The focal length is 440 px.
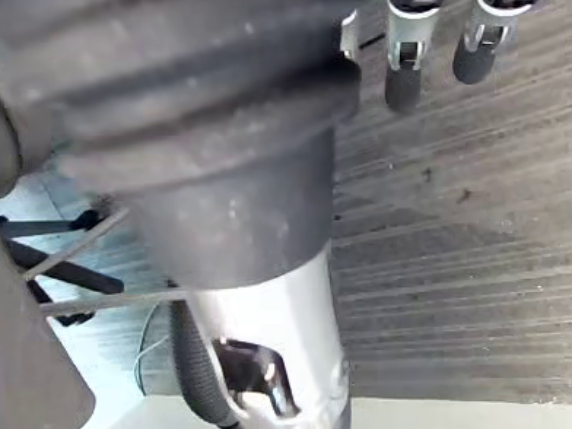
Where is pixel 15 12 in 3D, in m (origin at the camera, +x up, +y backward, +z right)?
(0.019, -0.044, -0.025)

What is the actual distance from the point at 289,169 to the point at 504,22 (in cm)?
15.1

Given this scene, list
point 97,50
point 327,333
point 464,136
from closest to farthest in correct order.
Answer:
point 97,50 < point 327,333 < point 464,136

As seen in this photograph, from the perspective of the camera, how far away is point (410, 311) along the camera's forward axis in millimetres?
732

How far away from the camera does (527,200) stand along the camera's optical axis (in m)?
0.596

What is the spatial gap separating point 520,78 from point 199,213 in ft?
2.010

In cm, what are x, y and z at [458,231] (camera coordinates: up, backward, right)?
(-2.5, -65.4, 26.5)

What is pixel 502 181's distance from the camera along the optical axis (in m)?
0.603

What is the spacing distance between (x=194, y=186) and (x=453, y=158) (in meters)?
0.629

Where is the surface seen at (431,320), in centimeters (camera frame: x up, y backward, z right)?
(-17.8, -72.1, 24.6)

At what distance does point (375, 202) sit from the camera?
2.294ft

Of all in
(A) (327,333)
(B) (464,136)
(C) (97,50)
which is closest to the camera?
(C) (97,50)

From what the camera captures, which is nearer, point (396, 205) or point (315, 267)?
point (315, 267)

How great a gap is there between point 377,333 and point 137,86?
0.779 meters

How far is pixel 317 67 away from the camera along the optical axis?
5.5 cm

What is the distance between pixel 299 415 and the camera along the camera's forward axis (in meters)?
0.065

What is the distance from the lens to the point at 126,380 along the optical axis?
1.140 meters

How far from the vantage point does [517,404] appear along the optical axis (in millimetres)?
719

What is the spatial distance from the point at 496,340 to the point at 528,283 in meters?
0.115

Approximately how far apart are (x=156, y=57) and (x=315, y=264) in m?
0.034

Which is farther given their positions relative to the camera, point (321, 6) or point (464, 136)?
point (464, 136)

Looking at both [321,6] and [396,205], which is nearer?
[321,6]

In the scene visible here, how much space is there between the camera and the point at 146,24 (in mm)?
45
